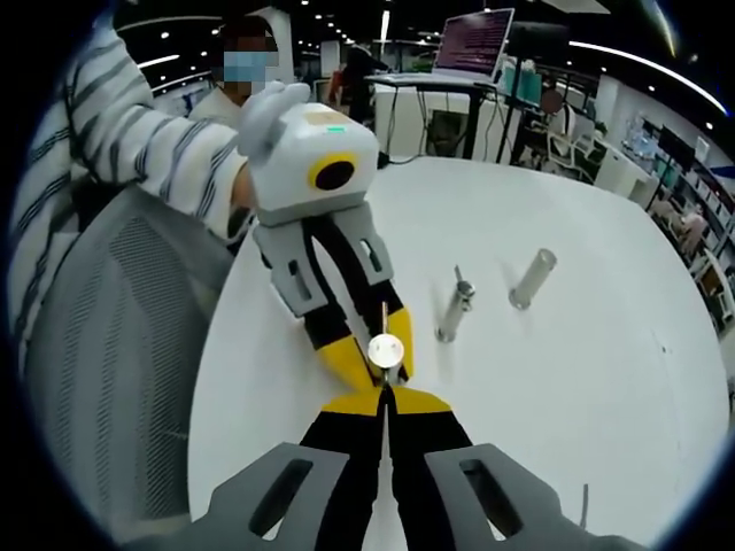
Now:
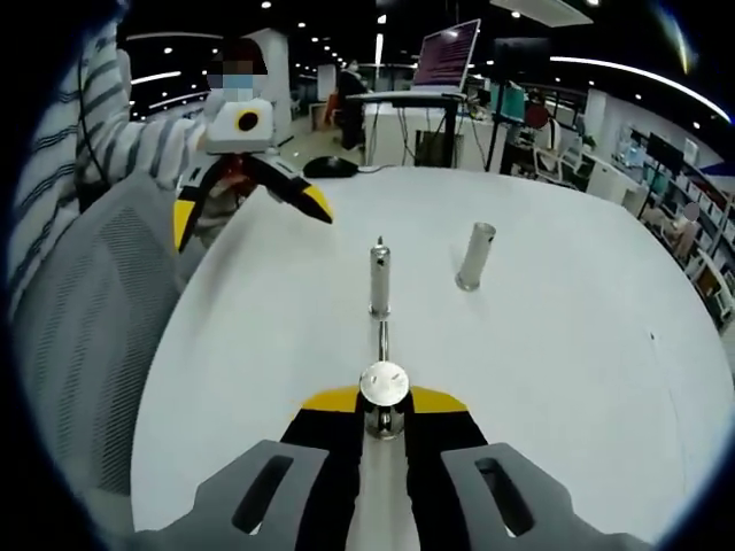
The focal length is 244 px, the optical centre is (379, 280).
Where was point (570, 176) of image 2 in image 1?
[581, 161]
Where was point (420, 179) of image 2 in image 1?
[454, 173]
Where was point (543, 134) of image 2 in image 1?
[558, 120]
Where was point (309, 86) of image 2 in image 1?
[312, 63]
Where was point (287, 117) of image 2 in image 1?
hidden
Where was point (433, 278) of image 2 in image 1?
[487, 294]
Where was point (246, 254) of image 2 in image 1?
hidden
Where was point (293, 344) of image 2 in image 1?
hidden
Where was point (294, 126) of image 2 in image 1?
hidden
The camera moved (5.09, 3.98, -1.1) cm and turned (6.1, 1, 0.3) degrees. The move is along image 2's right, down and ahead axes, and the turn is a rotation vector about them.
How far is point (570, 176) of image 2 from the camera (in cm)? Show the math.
Same point in image 1: (581, 161)
Lens distortion: too large to triangulate
Depth by eye ≈ 241.1 cm
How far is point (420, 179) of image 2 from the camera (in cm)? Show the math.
Same point in image 1: (454, 173)
Lens distortion: too large to triangulate
Depth by eye ≈ 43.4 cm
